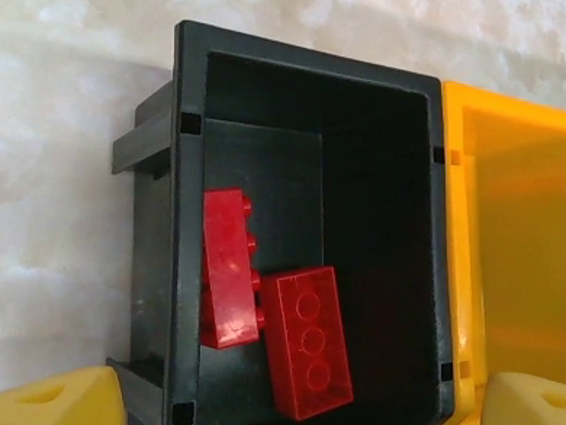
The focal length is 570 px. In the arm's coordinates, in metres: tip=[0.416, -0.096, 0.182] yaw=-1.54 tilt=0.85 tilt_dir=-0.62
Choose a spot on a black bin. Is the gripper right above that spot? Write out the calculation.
Black bin: pixel (180, 273)
Where the gripper would land: (67, 338)
Offset right in the image ~ 0.014 m
Offset up in the image ~ 0.024 m
Image right, in the arm's axes = (cos(yaw), sin(yaw)) = (cos(-1.54), sin(-1.54)) = (0.031, -1.000)
Image up, in the arm's axes = (-sin(yaw), cos(yaw)) = (1.000, 0.031)
Move = offset right * image right + offset up * image up = 0.014 * (0.031, -1.000) + 0.024 * (1.000, 0.031) = (0.024, -0.013) m
Goal = tip + move = (0.416, -0.096) + (0.024, -0.013) = (0.440, -0.109) m
Length of the move = sqrt(0.024**2 + (-0.013)**2) = 0.027 m
Lined up (within 0.02 m)? 0.027 >= 0.02, so no
